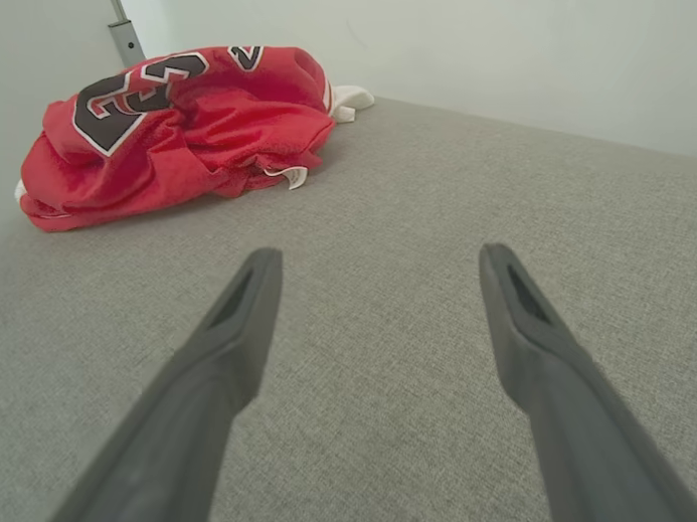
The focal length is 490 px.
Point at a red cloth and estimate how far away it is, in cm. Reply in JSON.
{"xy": [173, 132], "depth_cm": 34.3}
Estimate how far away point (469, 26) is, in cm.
59.3
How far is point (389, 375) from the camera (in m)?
0.209
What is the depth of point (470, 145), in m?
0.391
